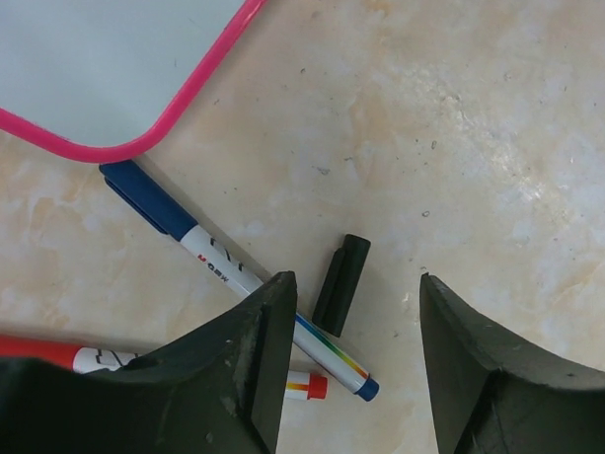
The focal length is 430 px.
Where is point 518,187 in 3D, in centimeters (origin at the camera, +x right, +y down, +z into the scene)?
(9.1, -1.7, 17.0)

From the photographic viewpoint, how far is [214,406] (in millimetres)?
74

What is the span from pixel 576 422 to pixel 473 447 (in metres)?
0.041

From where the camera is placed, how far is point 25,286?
7.31 inches

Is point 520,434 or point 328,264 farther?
point 328,264

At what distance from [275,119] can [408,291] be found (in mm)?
89

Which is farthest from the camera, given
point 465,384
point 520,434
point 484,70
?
point 484,70

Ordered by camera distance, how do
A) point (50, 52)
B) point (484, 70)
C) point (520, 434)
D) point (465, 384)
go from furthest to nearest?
1. point (484, 70)
2. point (50, 52)
3. point (465, 384)
4. point (520, 434)

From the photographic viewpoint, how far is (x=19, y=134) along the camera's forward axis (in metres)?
0.137

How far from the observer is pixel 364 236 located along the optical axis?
0.175 meters

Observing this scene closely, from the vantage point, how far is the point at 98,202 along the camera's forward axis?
0.181m

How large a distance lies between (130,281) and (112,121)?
67mm

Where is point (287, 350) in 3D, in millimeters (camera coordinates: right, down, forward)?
(-4, 36, 126)

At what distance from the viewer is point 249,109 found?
175 mm

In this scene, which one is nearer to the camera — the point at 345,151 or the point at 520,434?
the point at 520,434

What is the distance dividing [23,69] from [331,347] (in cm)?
13.7

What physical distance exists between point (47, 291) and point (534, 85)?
0.712 ft

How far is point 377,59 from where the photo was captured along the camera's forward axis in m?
0.170

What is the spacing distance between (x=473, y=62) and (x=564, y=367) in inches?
5.43

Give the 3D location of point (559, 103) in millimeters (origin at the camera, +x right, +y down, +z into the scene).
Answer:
(107, -52, 166)

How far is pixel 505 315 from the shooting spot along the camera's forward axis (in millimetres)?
174

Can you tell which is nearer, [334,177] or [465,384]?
[465,384]

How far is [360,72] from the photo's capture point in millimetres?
171
